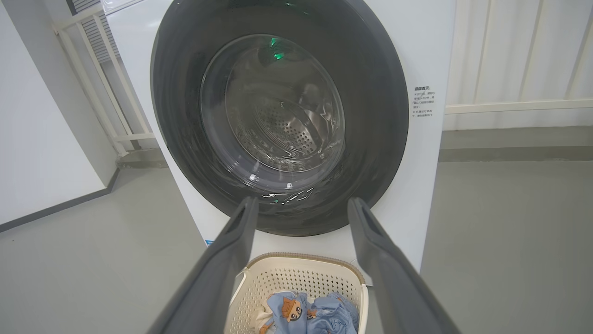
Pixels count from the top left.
the white wall at 36,139 compared to point 429,29, nearer ... point 429,29
the door at 370,116 camera depth ... 13.6in
point 528,78 vs the basket at 277,279 depth delta ... 14.5in
point 463,223 camera distance ... 30.1in
depth reading for point 419,215 ... 17.8in
camera range to point 351,74 ... 12.9in
